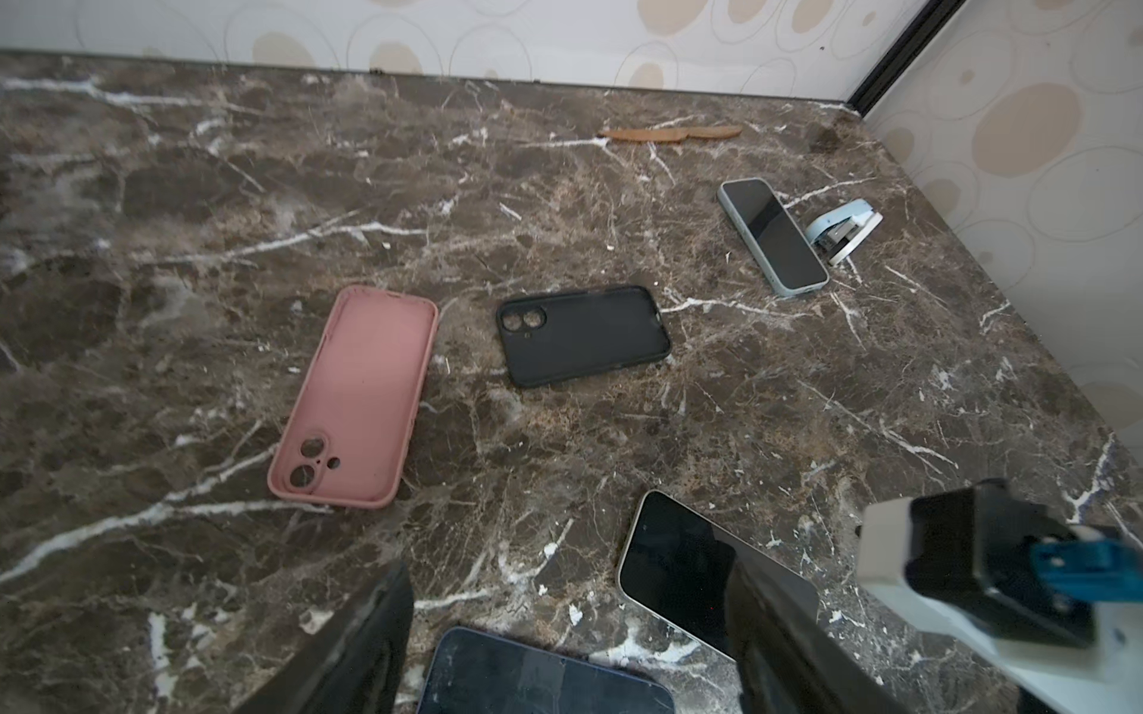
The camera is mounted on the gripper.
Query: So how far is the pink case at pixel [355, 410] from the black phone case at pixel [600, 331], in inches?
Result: 7.9 inches.
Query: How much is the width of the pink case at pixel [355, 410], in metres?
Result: 0.079 metres.
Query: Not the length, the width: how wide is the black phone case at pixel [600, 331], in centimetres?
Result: 7.4 centimetres.
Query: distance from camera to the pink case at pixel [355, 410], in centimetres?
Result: 27.8 centimetres.
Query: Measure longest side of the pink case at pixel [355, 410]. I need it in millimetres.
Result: 151 millimetres.
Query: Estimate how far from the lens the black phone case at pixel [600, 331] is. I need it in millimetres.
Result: 354 millimetres.
